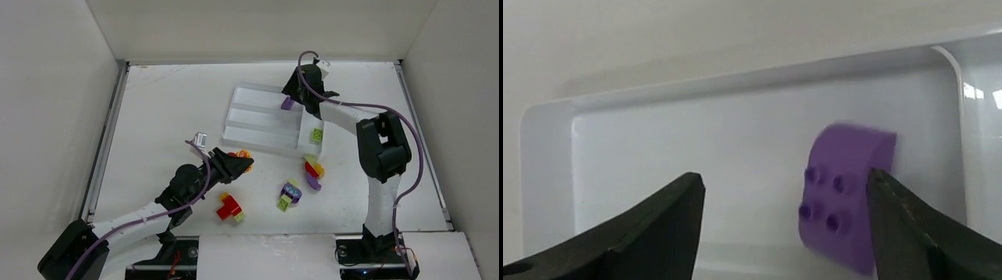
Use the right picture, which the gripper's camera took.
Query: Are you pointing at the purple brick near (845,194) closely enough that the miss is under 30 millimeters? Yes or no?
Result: No.
